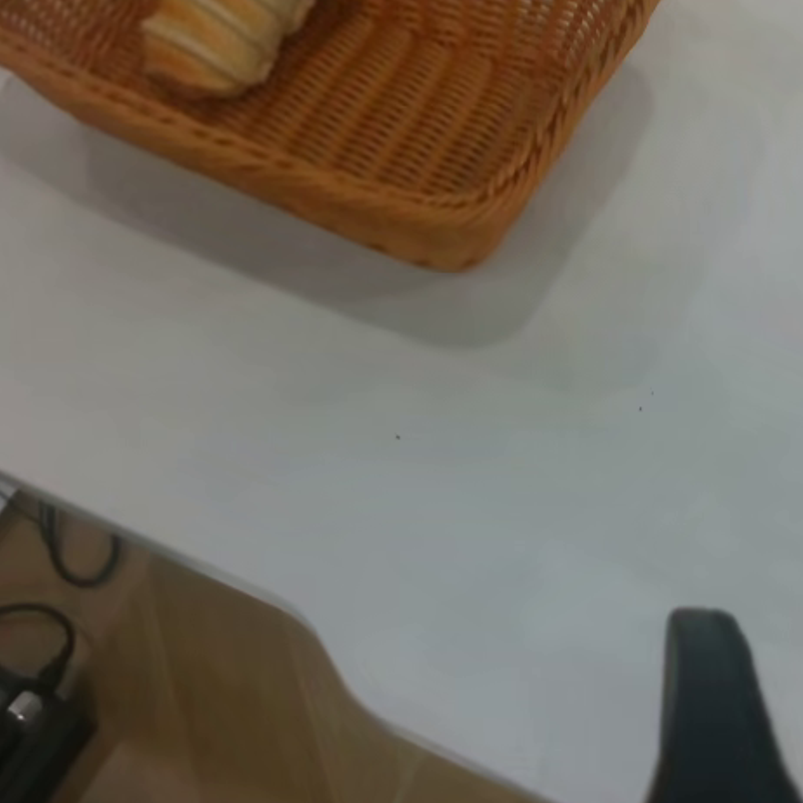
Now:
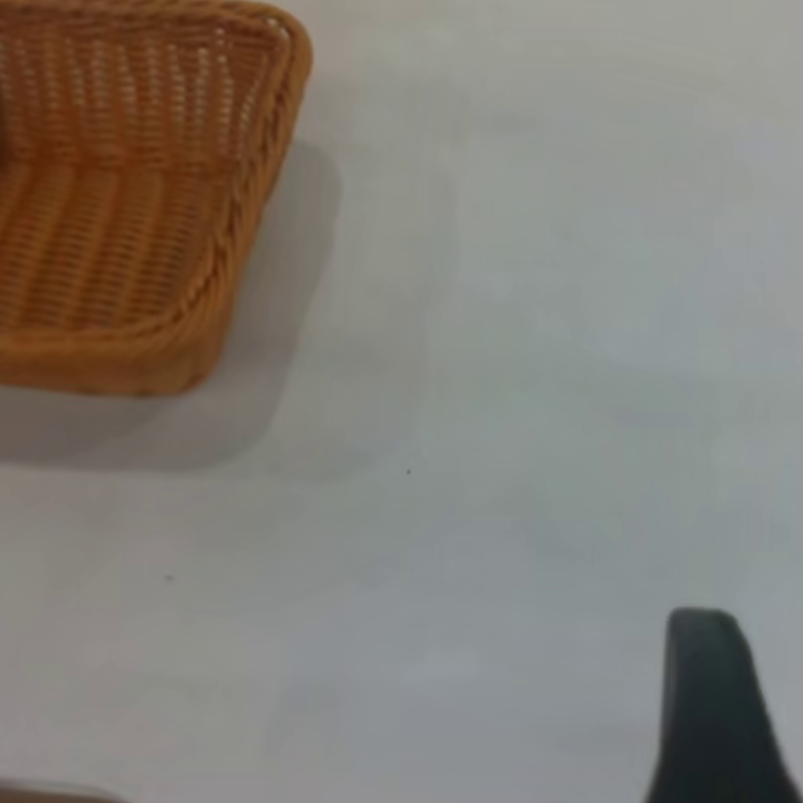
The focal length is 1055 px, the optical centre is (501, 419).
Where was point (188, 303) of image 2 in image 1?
[495, 188]
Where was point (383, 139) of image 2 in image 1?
[709, 78]
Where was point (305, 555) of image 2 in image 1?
[524, 456]
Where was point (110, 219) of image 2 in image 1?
[433, 92]
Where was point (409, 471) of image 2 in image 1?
[642, 408]
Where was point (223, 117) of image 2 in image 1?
[566, 18]
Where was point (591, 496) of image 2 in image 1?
out of view
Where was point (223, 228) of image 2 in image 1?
[545, 126]
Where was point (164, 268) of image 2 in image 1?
[469, 151]
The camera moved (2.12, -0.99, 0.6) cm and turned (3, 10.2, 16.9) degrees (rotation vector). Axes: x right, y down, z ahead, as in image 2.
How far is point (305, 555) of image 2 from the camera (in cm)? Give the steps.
Match in image 1: (524, 456)
Lens distortion: small
Corrected for the turn = (524, 456) rotated by (-3, -10.2, -16.9) degrees = (356, 531)
Disparity in x = 356 - 305 = 51 px
Pixels from centre = 356 - 501 = -145 px
Depth = (focal length * move right - pixels from centre * move ahead) / disparity = (1055 * 2.12 - (-145) * 0.6) / 51 = (2236.6 - (-87)) / 51 = 2323.6 / 51 = 45.6 cm
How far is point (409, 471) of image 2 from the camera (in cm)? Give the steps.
Match in image 1: (642, 408)
Lens distortion: small
Corrected for the turn = (642, 408) rotated by (-3, -10.2, -16.9) degrees = (455, 450)
Disparity in x = 455 - 409 = 46 px
Pixels from centre = 455 - 501 = -46 px
Depth = (focal length * move right - pixels from centre * move ahead) / disparity = (1055 * 2.12 - (-46) * 0.6) / 46 = (2236.6 - (-27.6)) / 46 = 2264.2 / 46 = 49.2 cm
